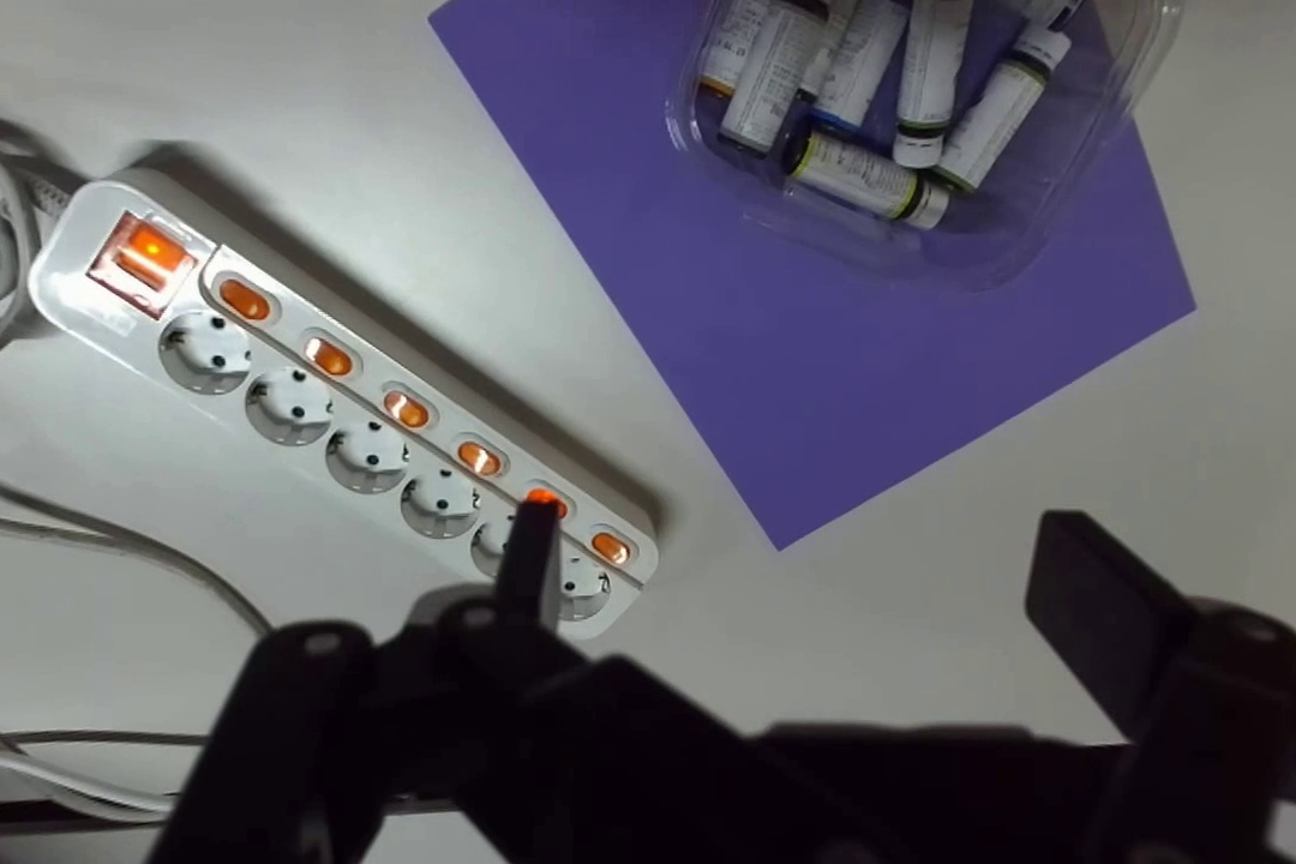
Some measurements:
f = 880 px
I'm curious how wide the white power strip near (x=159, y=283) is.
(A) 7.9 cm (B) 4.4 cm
(A) 7.9 cm
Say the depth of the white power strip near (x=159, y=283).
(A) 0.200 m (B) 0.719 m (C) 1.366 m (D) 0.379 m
(D) 0.379 m
